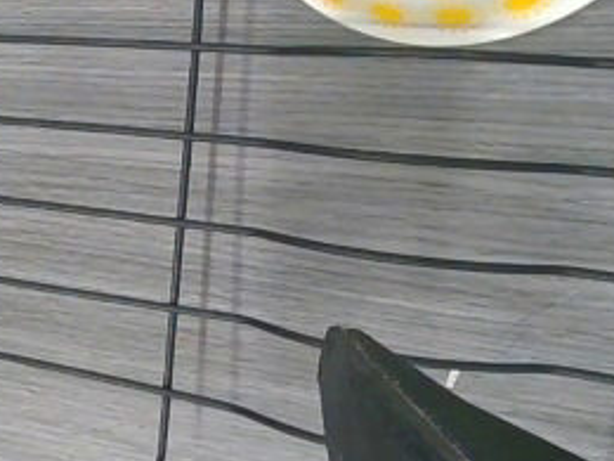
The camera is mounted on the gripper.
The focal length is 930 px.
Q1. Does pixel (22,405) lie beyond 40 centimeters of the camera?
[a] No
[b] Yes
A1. a

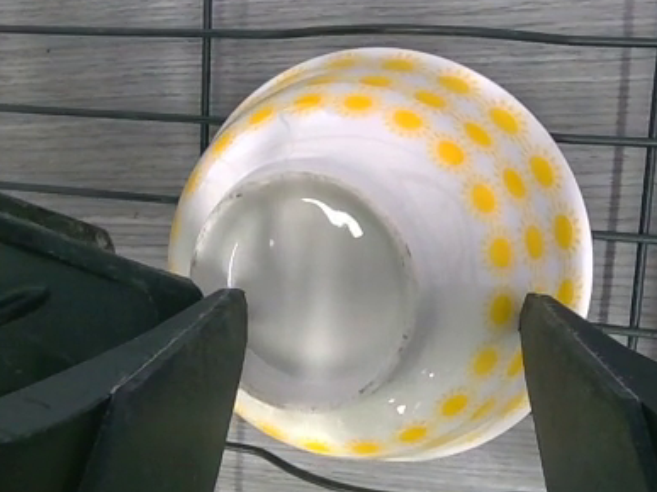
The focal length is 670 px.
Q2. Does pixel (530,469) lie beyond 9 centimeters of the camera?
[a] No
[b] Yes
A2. b

